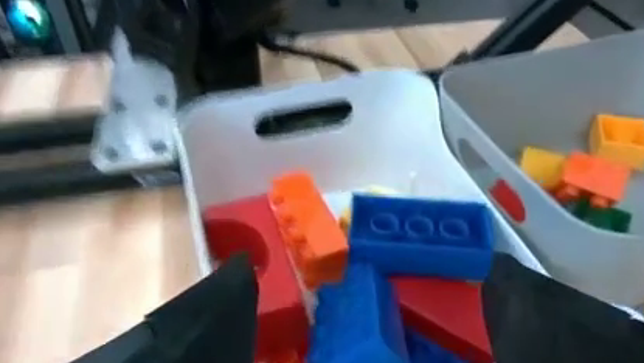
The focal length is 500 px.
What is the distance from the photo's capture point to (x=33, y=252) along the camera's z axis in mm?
290

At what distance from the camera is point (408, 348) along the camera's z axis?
0.700ft

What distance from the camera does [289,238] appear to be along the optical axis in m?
0.250

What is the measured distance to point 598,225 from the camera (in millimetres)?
269

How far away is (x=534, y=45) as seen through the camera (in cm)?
32.3

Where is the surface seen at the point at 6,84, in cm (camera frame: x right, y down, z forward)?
(-27.0, -8.3, 42.8)

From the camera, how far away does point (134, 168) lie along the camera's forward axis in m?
0.316

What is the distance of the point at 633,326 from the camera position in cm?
7.0

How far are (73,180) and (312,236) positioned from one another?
0.553ft

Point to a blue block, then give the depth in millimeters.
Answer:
(422, 238), 224 millimeters

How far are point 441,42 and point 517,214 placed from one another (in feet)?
0.972

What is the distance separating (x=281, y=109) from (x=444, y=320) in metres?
0.139

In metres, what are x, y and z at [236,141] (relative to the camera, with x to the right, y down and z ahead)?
(-0.047, -0.022, 0.278)

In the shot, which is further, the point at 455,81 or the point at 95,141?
the point at 95,141

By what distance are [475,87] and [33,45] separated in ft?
6.028

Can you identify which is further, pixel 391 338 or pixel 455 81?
pixel 455 81

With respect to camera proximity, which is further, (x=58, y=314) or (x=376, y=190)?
(x=376, y=190)

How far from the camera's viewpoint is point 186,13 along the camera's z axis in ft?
0.876
